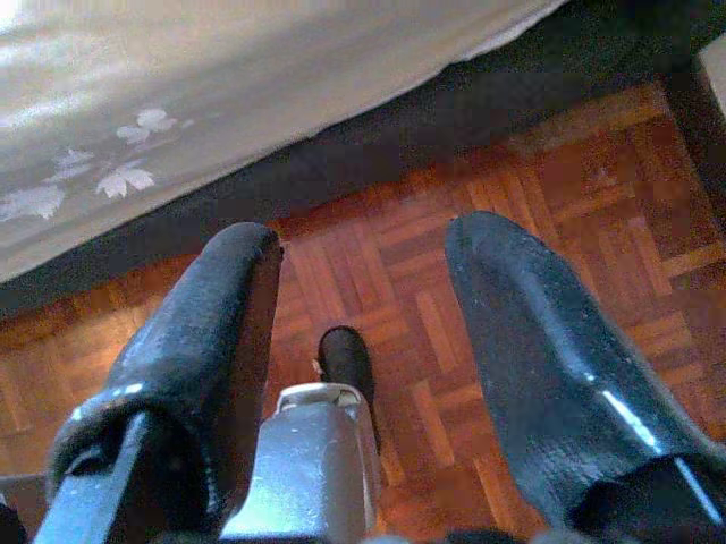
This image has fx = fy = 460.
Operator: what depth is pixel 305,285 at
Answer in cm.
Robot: The depth is 68.8 centimeters.
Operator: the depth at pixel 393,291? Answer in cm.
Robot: Estimated at 68.4 centimeters.
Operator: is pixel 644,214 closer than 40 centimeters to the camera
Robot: no
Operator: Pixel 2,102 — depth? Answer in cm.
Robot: I'd estimate 26.5 centimeters.
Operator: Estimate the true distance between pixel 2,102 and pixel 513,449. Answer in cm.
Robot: Straight line: 32.7 centimeters.
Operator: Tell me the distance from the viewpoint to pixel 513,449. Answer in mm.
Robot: Around 71 millimeters.
